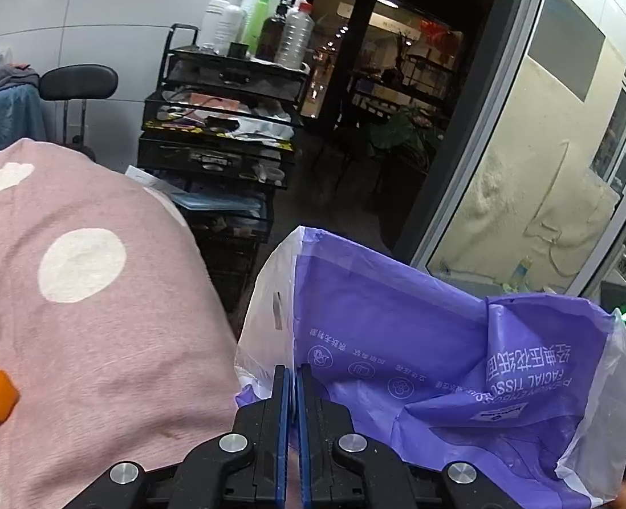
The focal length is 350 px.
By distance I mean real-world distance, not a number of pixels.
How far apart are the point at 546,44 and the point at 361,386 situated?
5.986 feet

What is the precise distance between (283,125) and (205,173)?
20.1 centimetres

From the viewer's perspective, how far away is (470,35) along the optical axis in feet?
11.600

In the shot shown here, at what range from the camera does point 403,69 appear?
3.892m

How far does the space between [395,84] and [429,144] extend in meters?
2.254

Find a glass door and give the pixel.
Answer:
(577, 130)

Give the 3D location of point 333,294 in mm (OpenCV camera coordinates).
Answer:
(7, 14, 124)

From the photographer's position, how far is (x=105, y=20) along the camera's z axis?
0.896m

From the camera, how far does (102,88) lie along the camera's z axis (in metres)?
0.950

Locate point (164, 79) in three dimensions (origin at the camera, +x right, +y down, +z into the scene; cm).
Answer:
(-33.3, -41.2, 68.4)

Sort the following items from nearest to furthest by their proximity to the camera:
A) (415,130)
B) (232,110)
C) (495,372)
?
(495,372) → (232,110) → (415,130)

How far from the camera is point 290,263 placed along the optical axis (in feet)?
0.408

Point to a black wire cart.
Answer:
[224, 130]

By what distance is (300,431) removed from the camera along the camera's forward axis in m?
0.083

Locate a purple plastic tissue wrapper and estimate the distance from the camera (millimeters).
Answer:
(435, 376), 133 millimeters

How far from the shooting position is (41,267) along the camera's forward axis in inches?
7.61

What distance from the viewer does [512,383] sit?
12.0 cm

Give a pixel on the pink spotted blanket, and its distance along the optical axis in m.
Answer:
[104,359], 0.158 m

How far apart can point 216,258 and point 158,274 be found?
67.5 centimetres

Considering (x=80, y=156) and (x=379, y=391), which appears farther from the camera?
(x=80, y=156)

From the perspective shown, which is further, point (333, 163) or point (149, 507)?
point (333, 163)
